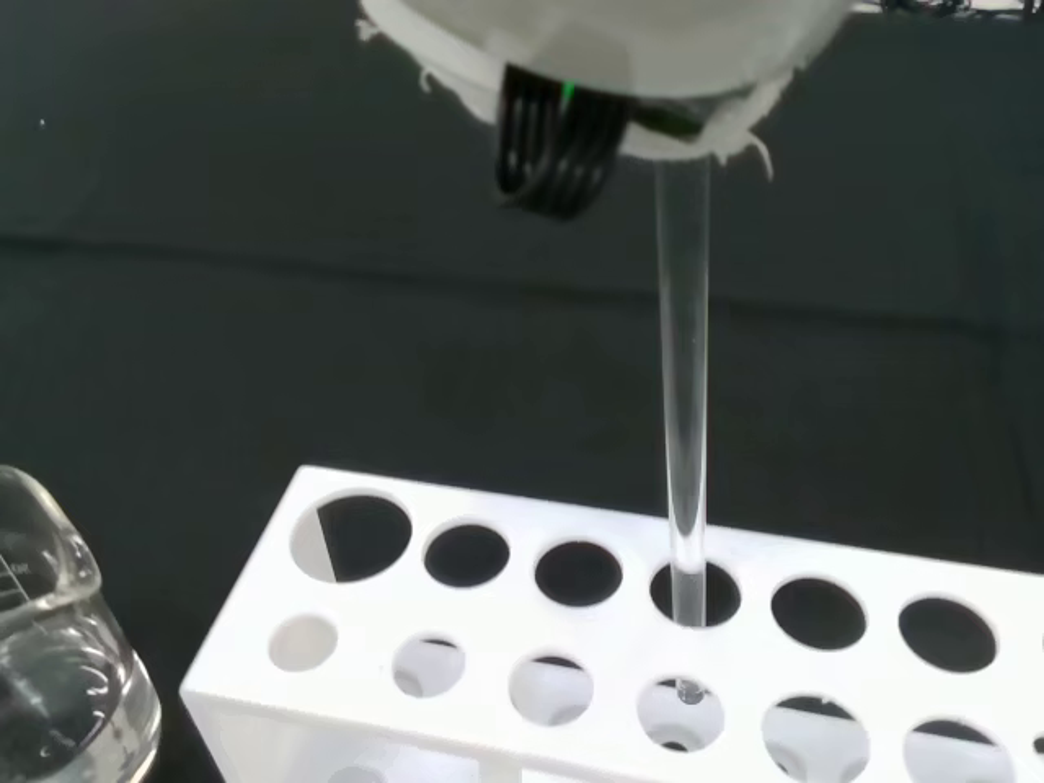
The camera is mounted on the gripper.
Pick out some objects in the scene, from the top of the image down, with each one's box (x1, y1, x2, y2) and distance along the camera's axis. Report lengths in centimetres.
- glass beaker: [0, 467, 161, 783], 30.3 cm
- white test tube rack: [181, 467, 1044, 783], 23.3 cm

